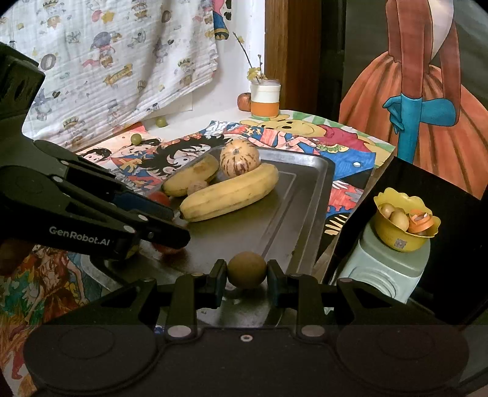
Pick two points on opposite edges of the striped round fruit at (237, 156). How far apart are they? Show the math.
Real size: about 5.0 cm
Endpoints: (220, 165), (256, 148)
Apparent size = sqrt((256 - 220)^2 + (165 - 148)^2) = 40 px
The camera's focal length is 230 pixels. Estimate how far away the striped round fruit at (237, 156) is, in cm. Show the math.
Distance = focal length * real size / apparent size = 230 * 5.0 / 40 = 28.8 cm
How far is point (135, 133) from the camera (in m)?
0.433
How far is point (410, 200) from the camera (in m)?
0.564
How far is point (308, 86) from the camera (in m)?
0.678
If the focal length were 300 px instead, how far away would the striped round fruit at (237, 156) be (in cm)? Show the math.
Distance = focal length * real size / apparent size = 300 * 5.0 / 40 = 37.5 cm
